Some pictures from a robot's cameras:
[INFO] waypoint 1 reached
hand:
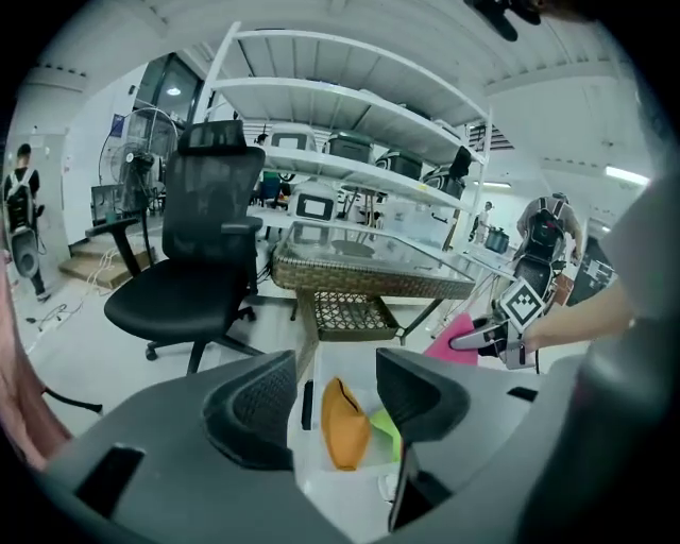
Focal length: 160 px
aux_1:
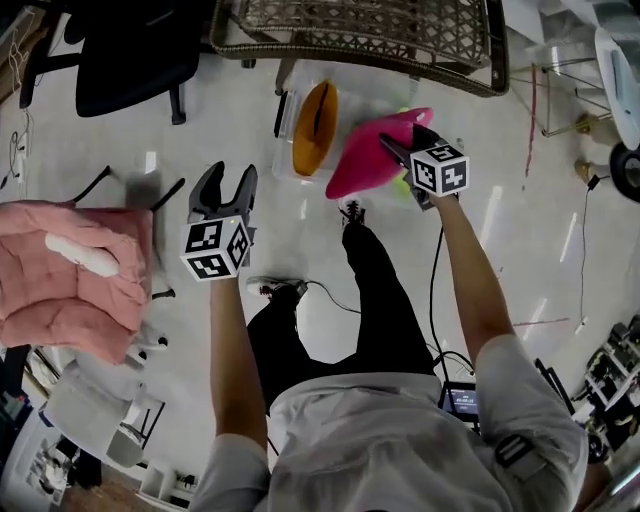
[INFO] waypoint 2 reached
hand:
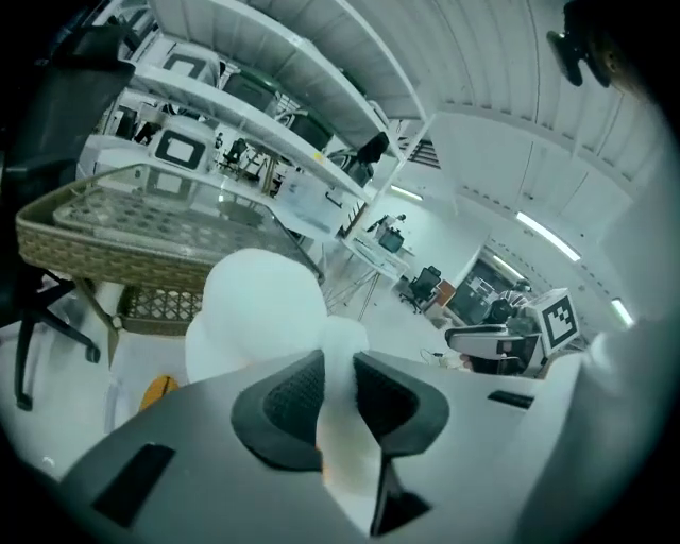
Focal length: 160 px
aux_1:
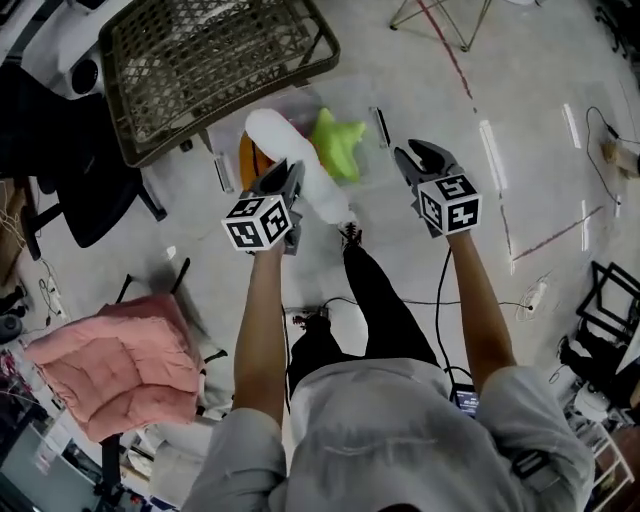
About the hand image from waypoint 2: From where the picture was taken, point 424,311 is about 142.8 inches away.
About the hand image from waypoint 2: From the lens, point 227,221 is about 13.9 inches away.
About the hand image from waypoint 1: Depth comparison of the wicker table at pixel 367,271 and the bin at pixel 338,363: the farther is the bin.
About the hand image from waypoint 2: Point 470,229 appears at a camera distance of 136.6 inches.
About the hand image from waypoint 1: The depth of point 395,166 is 35.6 inches.
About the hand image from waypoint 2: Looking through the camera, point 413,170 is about 146.2 inches away.
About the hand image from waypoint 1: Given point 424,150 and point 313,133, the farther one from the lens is point 424,150.
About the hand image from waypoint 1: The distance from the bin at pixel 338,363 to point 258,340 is 19.0 inches.
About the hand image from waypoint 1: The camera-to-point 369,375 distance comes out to 31.2 inches.
